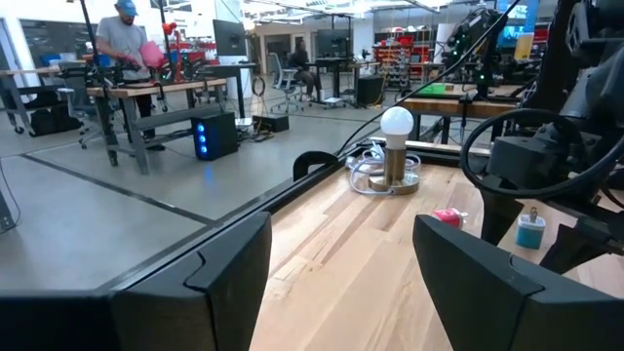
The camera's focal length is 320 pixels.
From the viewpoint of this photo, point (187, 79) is 2.87 metres away.
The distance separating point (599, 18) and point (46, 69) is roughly 5.30 metres.
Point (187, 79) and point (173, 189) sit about 1.04 metres from each other.
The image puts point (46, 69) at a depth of 3.94 metres.
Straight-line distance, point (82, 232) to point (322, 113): 3.88 metres.
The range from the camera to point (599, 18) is 0.27 metres.
